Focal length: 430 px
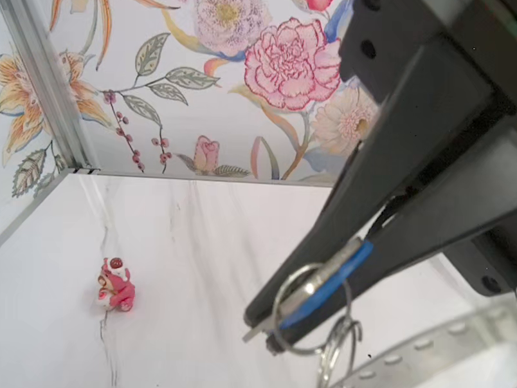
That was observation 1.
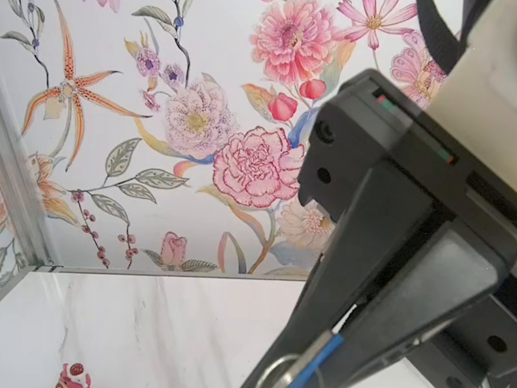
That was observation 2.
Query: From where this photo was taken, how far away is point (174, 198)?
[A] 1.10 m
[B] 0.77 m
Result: [B]
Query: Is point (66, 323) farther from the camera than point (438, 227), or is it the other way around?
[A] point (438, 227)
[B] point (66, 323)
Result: [B]
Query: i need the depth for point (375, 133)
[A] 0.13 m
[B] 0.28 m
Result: [A]
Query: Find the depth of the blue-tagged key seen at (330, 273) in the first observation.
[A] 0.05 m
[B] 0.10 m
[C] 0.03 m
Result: [B]
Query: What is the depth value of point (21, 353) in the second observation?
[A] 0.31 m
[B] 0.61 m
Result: [B]
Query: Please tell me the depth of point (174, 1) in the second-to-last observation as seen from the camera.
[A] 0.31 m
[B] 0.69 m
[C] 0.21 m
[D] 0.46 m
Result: [B]
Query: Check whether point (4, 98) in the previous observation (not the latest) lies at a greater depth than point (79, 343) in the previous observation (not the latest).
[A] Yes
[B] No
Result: [A]
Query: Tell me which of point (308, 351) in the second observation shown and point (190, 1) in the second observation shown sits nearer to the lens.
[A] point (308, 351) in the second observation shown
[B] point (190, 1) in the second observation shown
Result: [A]
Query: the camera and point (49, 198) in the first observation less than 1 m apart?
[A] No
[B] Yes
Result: [B]
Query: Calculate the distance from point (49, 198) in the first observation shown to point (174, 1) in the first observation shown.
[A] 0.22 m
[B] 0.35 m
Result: [B]
